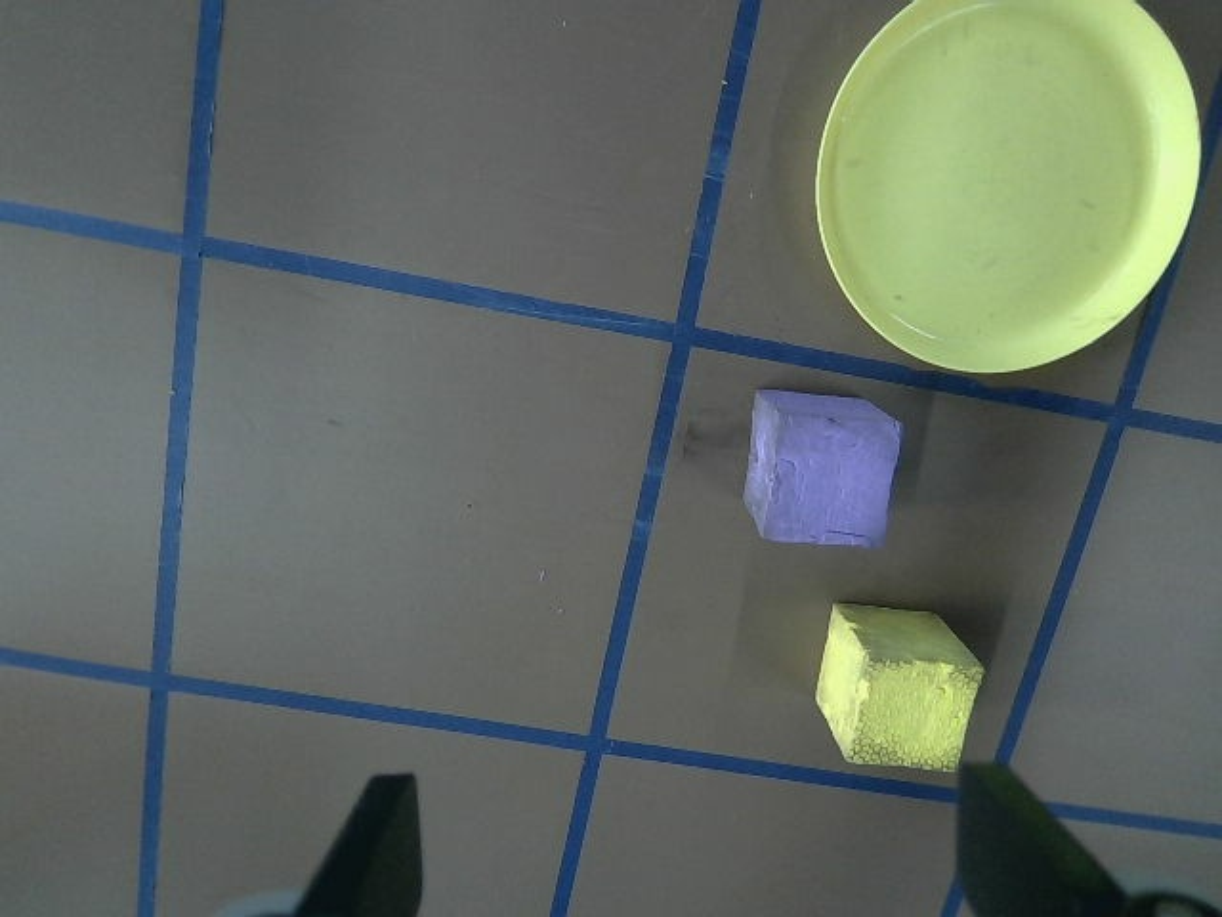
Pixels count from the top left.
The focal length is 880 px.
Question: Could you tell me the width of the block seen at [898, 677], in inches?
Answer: 3.3 in.

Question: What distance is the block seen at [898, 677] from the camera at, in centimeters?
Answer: 43.2 cm.

